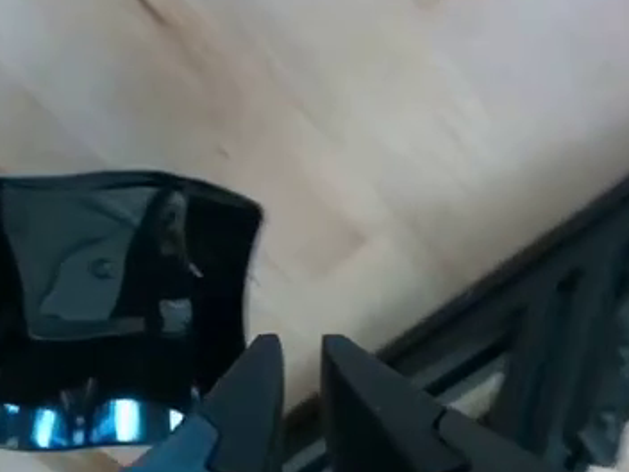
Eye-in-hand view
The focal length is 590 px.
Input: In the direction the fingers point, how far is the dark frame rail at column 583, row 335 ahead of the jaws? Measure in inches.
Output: 1.9 in
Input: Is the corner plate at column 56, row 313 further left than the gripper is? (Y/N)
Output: Y
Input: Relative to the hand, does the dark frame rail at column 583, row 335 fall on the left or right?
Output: right
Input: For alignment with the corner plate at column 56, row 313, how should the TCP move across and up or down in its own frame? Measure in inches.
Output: left by 3.0 in; down by 0.9 in
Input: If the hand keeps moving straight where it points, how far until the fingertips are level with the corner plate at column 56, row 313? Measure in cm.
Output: 7.3 cm
